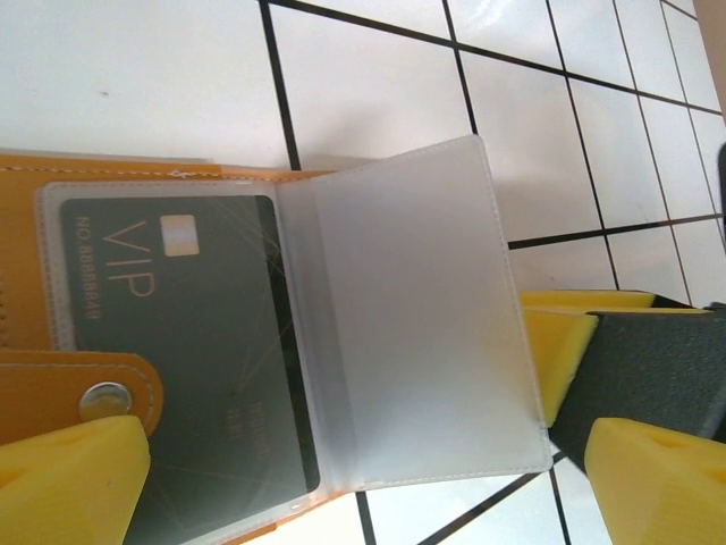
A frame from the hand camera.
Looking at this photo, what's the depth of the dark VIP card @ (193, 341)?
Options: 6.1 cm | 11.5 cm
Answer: 11.5 cm
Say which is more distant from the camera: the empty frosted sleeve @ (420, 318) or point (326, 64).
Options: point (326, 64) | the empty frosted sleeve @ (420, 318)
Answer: point (326, 64)
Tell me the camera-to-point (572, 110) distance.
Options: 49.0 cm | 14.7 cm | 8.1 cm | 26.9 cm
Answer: 26.9 cm
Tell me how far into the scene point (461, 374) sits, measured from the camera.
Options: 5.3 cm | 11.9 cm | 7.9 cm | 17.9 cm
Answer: 11.9 cm
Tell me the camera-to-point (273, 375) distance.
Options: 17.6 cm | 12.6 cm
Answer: 12.6 cm
